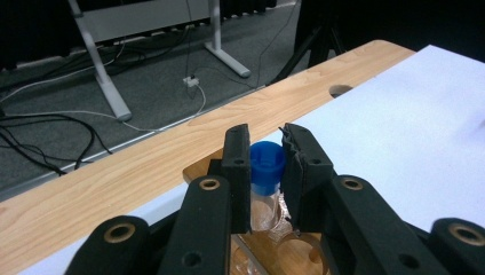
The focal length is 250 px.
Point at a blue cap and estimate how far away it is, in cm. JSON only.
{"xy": [267, 151], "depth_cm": 9.5}
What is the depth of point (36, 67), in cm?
154.5
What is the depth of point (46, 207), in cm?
23.5
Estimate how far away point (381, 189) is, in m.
0.24
